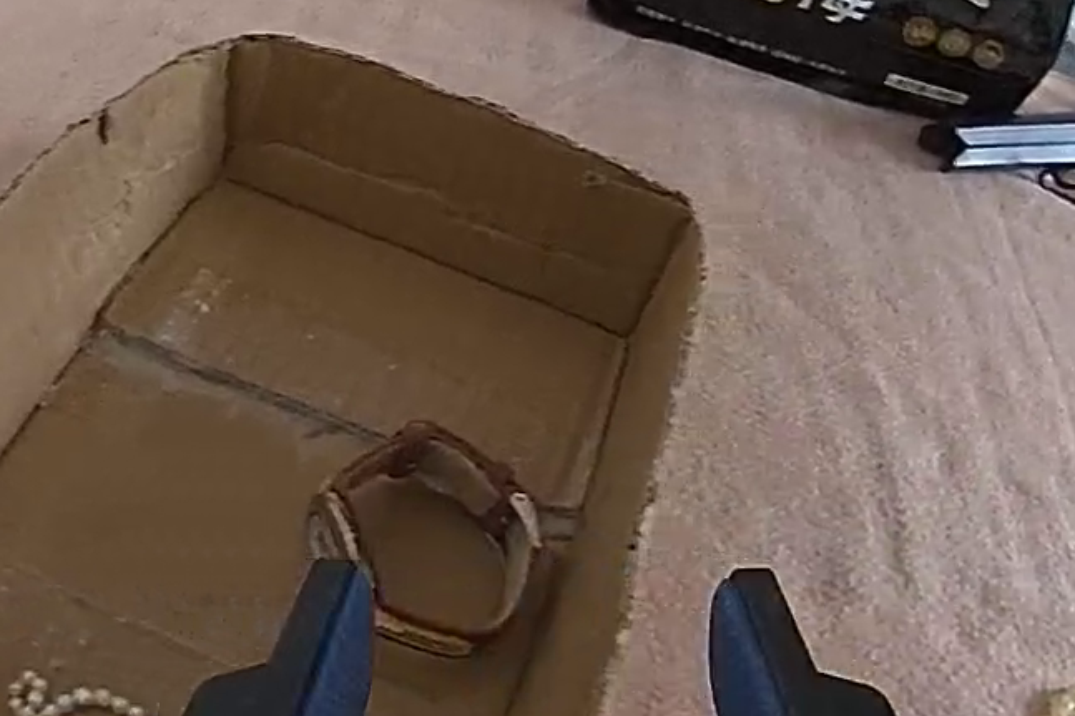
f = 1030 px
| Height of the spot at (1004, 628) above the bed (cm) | 0.0 |
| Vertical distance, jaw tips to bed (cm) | 13.0 |
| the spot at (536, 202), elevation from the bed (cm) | 3.9 |
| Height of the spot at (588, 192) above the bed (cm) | 5.1 |
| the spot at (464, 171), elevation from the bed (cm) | 4.0 |
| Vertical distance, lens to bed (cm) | 24.7 |
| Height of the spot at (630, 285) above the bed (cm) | 2.5 |
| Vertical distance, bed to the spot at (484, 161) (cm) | 4.6 |
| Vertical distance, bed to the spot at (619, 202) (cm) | 5.3 |
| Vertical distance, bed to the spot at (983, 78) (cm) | 3.5 |
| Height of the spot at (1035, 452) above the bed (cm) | 0.0 |
